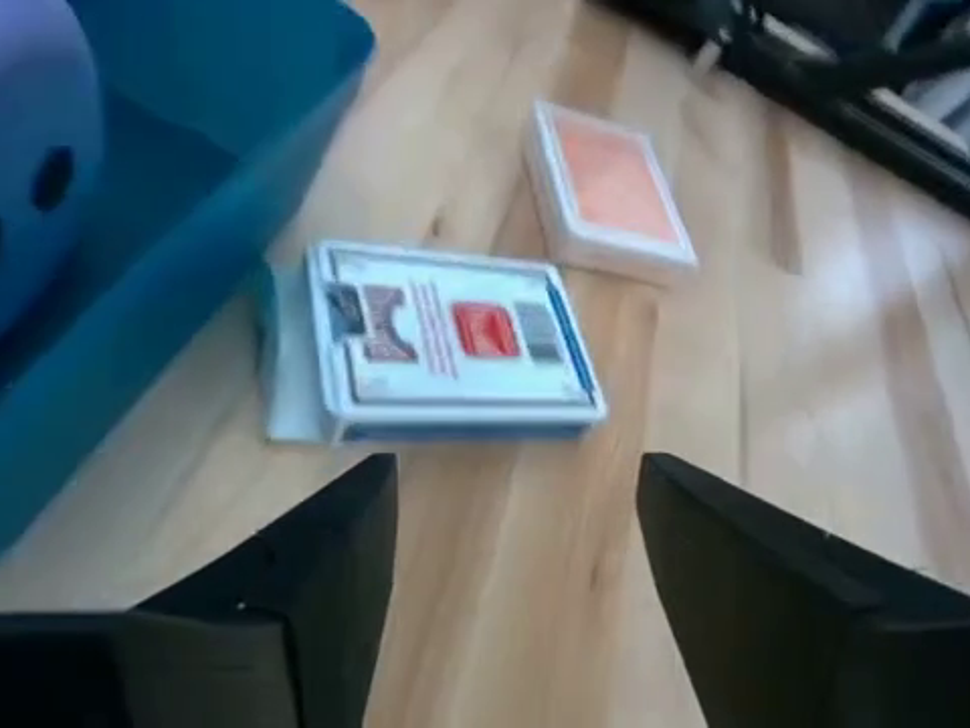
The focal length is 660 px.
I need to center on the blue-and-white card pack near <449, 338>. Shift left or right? Confirmed: left.
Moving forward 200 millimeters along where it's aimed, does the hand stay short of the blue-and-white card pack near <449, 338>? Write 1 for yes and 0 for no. 0
